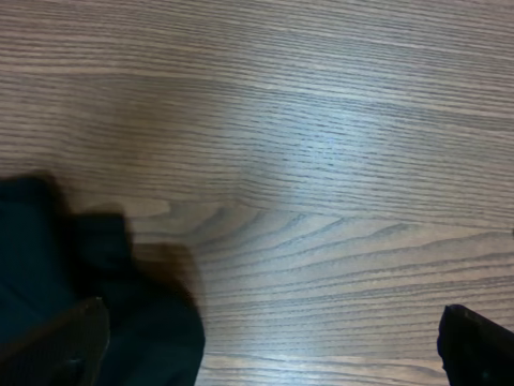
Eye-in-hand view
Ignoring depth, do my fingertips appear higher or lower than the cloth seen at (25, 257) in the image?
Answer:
lower
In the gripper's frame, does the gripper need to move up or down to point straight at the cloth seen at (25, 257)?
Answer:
down
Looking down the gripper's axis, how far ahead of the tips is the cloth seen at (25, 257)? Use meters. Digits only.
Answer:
0.111
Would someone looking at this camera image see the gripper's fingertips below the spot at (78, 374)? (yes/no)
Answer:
no
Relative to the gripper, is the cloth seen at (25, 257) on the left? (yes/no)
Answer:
yes
